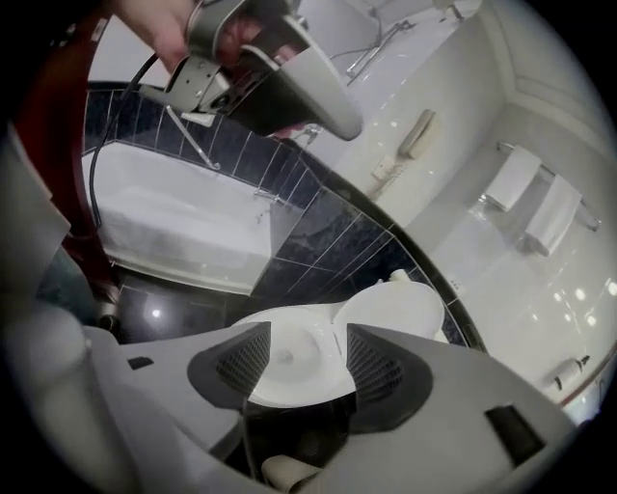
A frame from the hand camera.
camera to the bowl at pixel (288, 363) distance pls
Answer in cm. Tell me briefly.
Approximately 59.2 cm.
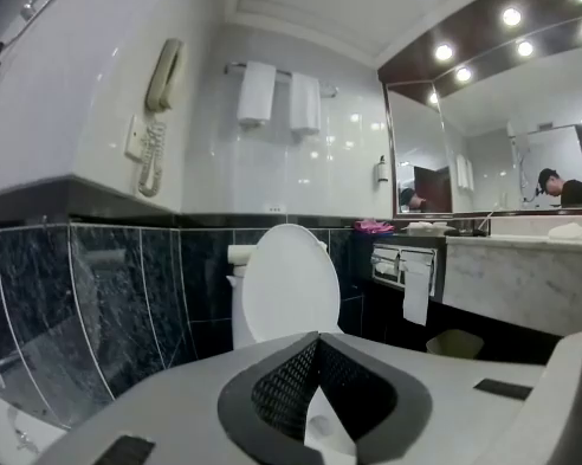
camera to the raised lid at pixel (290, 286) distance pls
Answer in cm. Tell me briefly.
Approximately 61.7 cm.
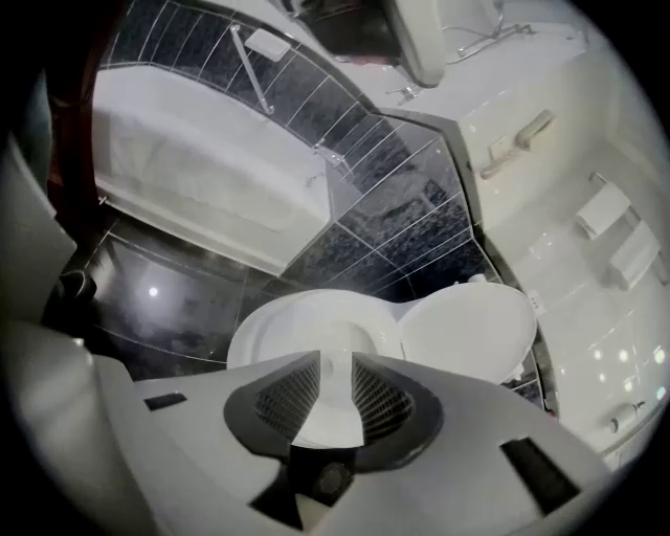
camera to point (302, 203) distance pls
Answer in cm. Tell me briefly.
Approximately 50.4 cm.
